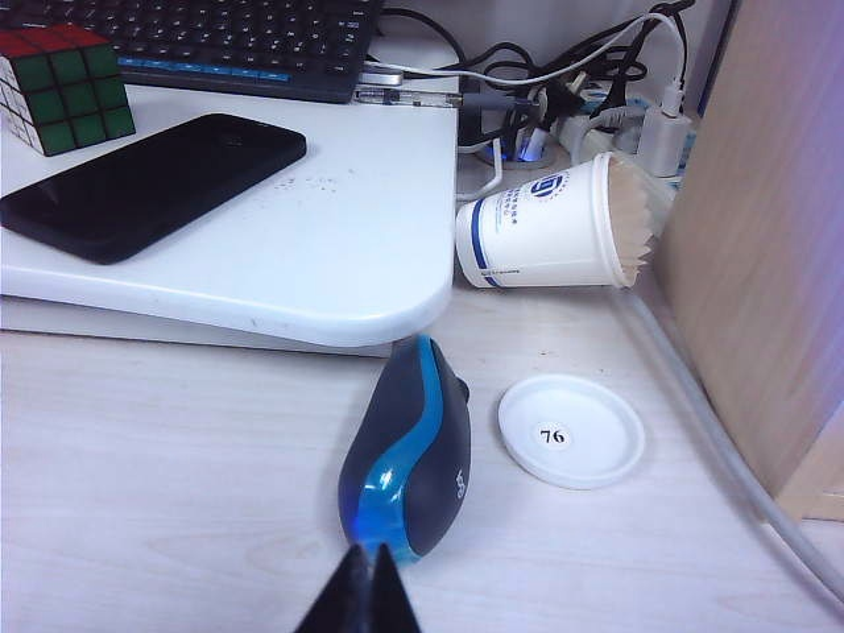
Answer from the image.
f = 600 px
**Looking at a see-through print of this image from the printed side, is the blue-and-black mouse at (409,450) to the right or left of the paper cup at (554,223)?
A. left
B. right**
A

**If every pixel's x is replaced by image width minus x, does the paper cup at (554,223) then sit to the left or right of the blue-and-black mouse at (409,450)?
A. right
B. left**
B

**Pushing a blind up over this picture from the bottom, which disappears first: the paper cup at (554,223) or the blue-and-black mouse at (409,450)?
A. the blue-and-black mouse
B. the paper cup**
A

